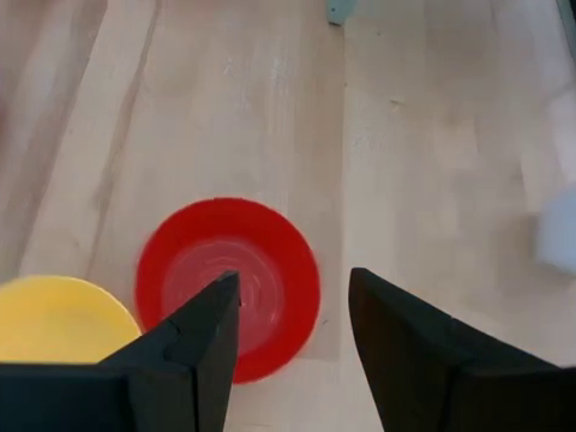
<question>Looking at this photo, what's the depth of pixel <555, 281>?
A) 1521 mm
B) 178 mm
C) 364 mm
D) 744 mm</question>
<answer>C</answer>
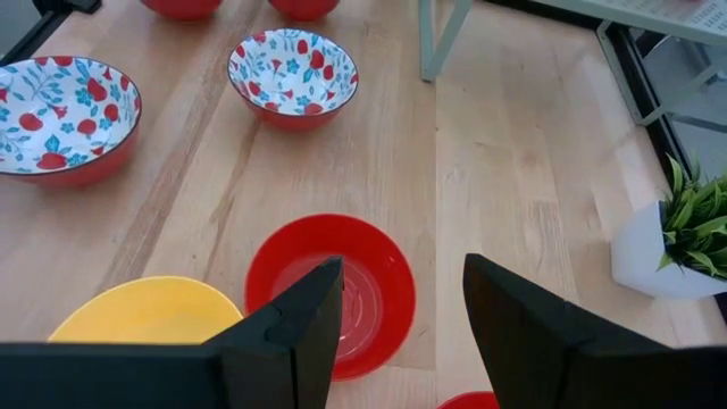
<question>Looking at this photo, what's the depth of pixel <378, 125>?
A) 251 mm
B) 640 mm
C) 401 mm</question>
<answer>C</answer>
